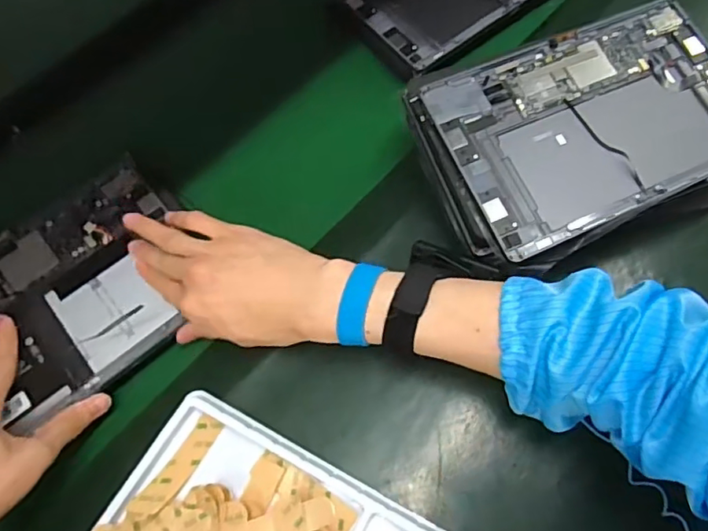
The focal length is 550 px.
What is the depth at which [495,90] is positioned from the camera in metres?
0.439

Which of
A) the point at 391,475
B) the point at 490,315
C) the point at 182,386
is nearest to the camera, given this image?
the point at 490,315

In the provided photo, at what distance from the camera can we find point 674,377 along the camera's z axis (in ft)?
0.907

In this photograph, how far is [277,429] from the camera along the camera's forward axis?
0.436 metres

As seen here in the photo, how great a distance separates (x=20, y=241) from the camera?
0.516 m

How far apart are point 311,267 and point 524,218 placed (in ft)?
0.530

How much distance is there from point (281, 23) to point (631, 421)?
64.5 cm

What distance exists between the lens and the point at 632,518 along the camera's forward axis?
380mm

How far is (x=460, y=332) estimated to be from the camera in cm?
34.2

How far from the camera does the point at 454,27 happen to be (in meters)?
0.540

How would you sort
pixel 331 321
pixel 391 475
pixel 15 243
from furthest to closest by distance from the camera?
pixel 15 243, pixel 391 475, pixel 331 321

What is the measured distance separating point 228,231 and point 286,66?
403 millimetres

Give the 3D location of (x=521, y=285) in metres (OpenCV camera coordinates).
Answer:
(0.110, 0.013, 0.341)

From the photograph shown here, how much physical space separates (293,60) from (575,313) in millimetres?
573

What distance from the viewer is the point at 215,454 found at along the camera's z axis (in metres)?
0.433

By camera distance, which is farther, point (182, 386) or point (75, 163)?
point (75, 163)

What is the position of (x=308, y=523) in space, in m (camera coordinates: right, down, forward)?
(-0.027, 0.180, 0.399)

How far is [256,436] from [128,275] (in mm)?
172

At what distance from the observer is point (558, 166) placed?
0.413 metres

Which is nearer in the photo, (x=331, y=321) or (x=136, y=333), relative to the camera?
(x=331, y=321)

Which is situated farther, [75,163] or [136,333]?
[75,163]

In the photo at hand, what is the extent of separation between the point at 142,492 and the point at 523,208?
0.339m

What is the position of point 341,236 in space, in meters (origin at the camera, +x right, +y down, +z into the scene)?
(-0.006, -0.025, 0.484)
